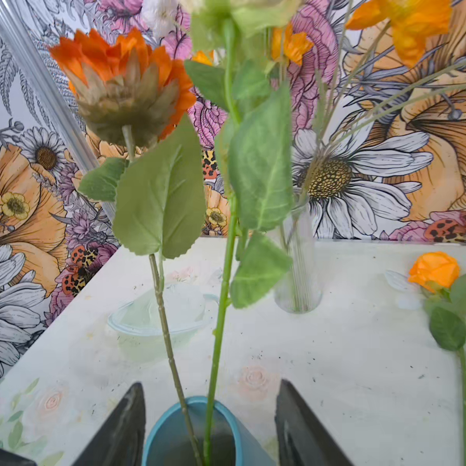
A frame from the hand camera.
- After turning the picture upside down, would the blue vase end up nearer the bottom edge than the orange flower at pixel <131, 86>?
- no
- If this photo were rotated 180 degrees, which would then sit nearer the top edge, the blue vase or the orange flower at pixel <131, 86>?
- the blue vase
- In a list sorted by increasing x-coordinate, would an object exactly at the image centre come after or before the orange flower at pixel <131, 86>?
- after
